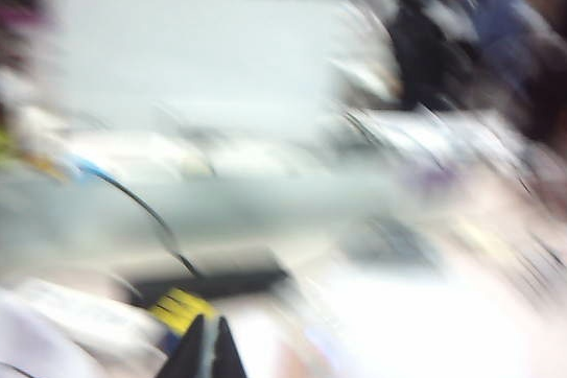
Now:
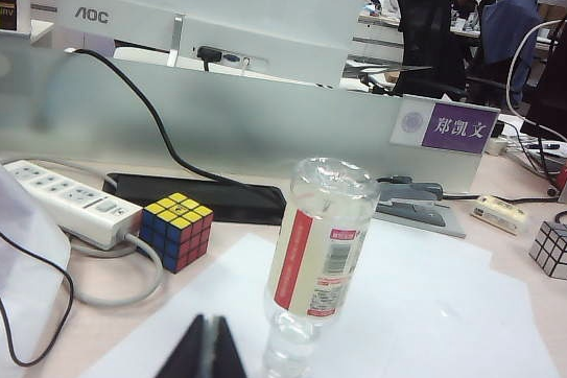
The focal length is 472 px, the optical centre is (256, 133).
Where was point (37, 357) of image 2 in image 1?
out of view
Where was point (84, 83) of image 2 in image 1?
[86, 201]
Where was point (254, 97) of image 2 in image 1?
[242, 184]
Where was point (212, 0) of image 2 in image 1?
[191, 92]
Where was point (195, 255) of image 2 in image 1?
hidden
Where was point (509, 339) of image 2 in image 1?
out of view
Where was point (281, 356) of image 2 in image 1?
out of view
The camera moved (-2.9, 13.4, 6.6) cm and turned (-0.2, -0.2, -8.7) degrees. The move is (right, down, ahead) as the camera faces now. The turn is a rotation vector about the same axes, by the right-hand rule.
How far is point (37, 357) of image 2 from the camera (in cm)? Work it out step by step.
Same point in image 1: out of view, so can't triangulate
Depth ≈ 39.0 cm
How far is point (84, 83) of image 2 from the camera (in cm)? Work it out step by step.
Same point in image 1: (86, 201)
Lens distortion: small
With the camera's turn undone = (86, 201) rotated by (0.2, 0.2, 8.7) degrees = (80, 173)
Disparity in y = 173 - 83 = 90 px
Pixels from centre = 173 - 133 = 40 px
Depth = (focal length × move down - pixels from centre × move ahead) / disparity = (472 × 13.4 - 40 × 6.6) / 90 = (6324.8 - 264) / 90 = 6060.8 / 90 = 67.3 cm
